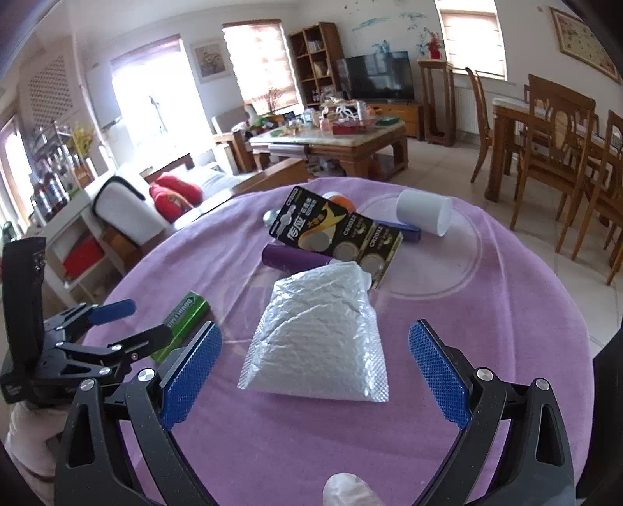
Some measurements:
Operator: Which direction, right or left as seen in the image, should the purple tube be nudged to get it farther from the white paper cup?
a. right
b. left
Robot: b
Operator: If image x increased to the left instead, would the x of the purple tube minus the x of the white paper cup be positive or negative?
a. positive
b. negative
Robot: a
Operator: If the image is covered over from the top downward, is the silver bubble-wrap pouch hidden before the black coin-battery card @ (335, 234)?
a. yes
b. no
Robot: b
